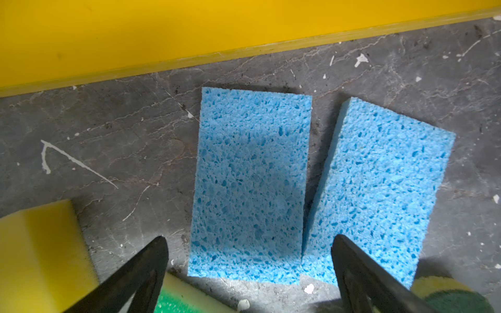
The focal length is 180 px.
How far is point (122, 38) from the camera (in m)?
0.127
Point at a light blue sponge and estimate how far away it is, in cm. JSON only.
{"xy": [388, 152], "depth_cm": 12.1}
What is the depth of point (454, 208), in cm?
13.4
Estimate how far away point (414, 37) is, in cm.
13.6
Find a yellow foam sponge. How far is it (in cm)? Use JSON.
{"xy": [47, 273], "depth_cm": 10.8}
